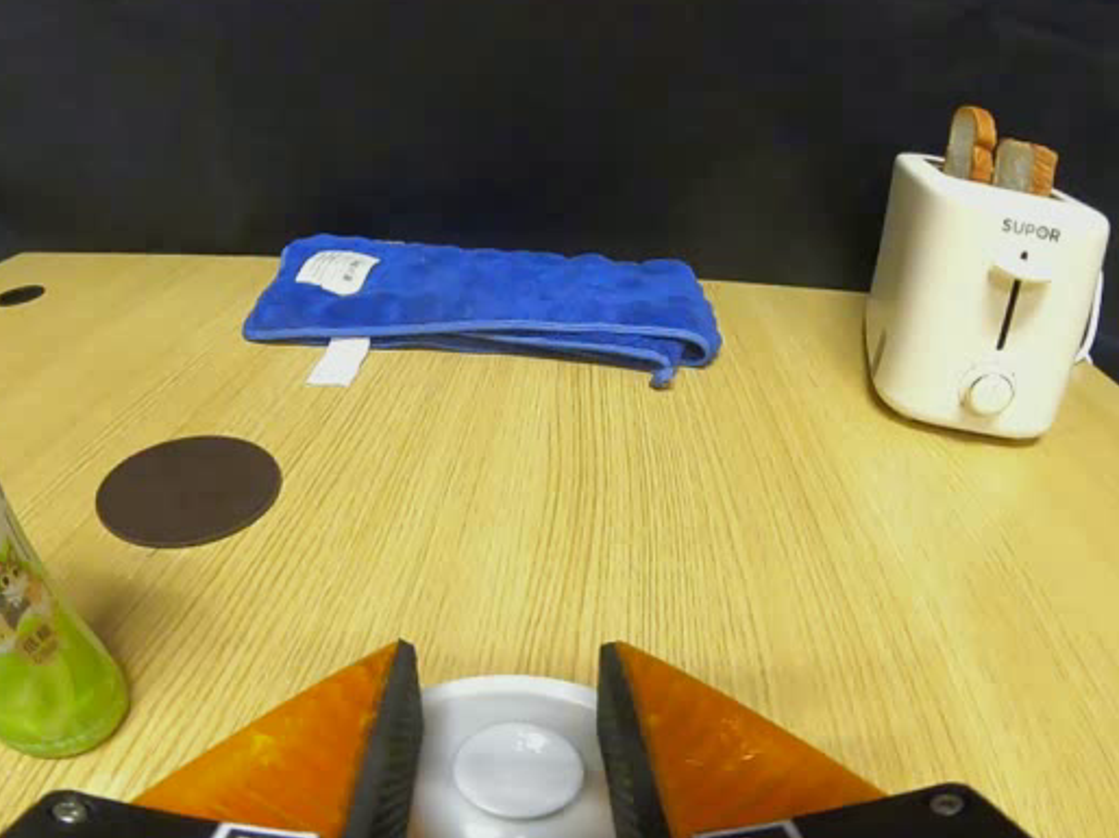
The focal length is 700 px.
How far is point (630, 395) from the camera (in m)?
0.43
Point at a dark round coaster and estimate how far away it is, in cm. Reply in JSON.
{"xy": [190, 490], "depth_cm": 30.9}
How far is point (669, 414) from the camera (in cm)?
40.9
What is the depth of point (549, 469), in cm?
35.0
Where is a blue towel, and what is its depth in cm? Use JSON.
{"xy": [412, 294], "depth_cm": 52.4}
